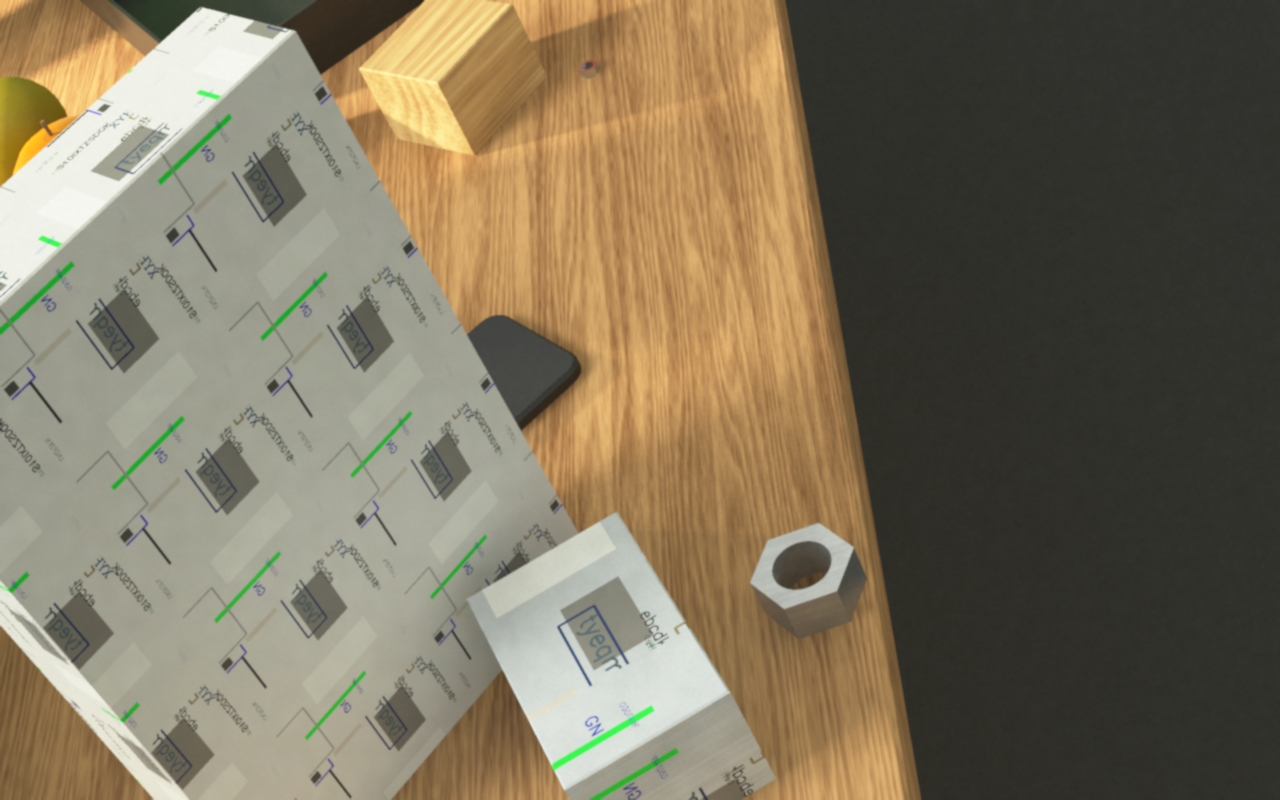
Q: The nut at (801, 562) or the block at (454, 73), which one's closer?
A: The nut is closer.
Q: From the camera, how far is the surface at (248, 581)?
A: Around 796 mm.
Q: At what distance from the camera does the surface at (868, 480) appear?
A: Approximately 1835 mm.
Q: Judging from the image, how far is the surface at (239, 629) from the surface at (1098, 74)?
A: It comes to 1486 mm.
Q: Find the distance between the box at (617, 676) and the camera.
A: It's roughly 810 mm from the lens.
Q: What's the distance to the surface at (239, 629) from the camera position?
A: 799 mm from the camera.
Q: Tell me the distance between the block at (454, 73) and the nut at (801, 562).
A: About 400 mm apart.
